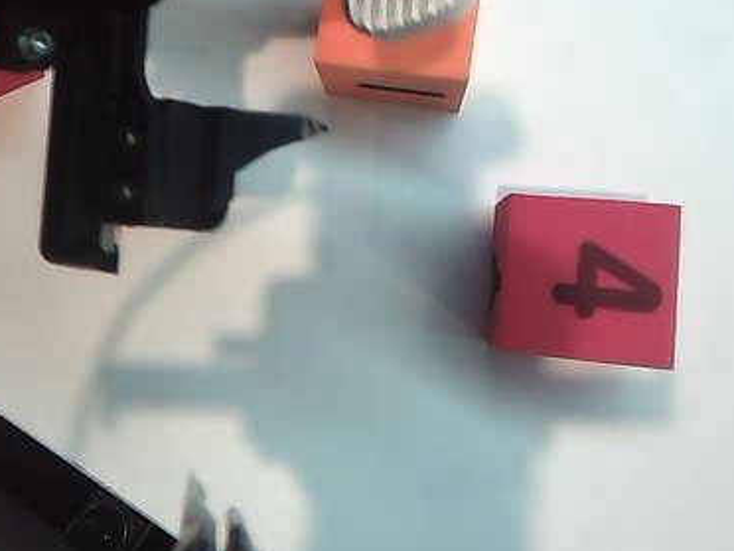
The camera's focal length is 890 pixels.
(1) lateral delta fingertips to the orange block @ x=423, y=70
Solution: 4.3 centimetres to the right
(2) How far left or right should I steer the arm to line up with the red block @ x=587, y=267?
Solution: 9.2 centimetres to the right
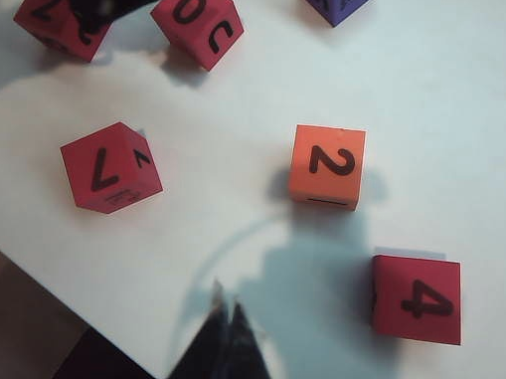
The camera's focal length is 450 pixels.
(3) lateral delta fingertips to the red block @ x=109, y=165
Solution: 11.7 centimetres to the left
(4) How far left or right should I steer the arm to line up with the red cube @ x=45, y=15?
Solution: 19.0 centimetres to the left
